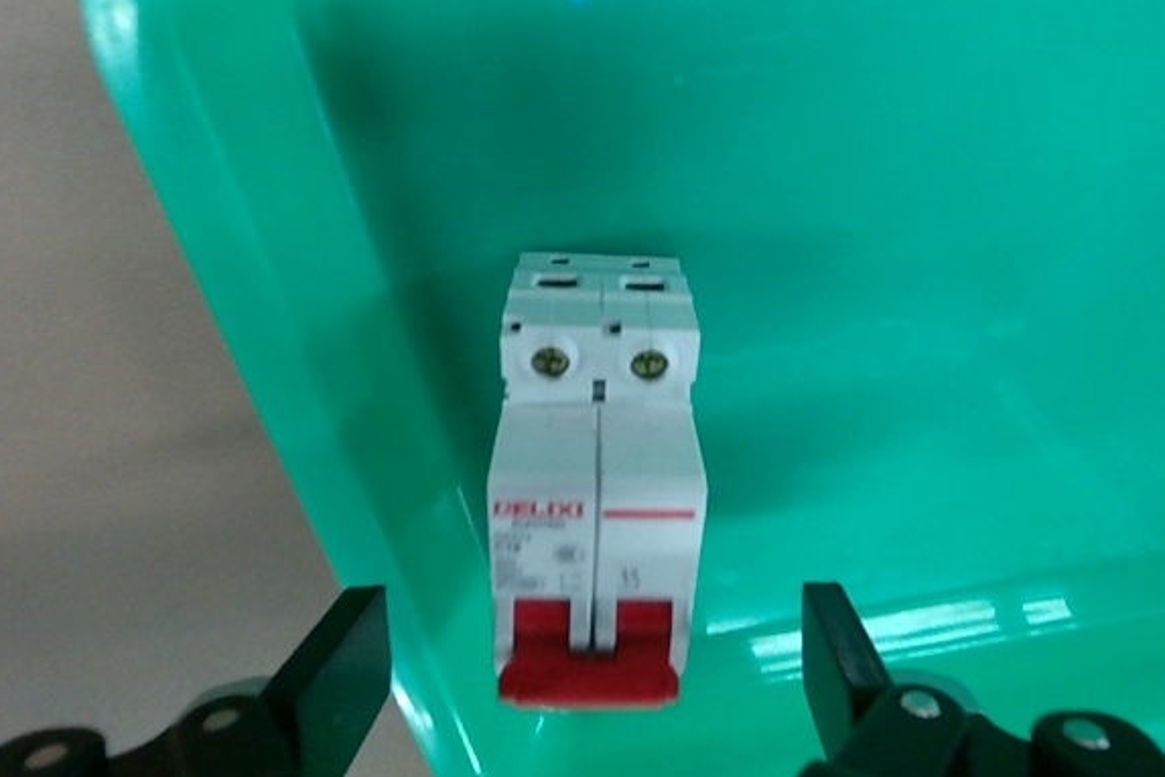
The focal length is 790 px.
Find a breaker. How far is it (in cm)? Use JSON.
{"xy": [595, 469], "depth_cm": 13.6}
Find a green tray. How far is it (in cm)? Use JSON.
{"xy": [926, 236], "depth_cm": 18.3}
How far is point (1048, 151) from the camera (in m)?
0.176
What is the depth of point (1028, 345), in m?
0.197
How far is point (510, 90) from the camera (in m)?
0.163
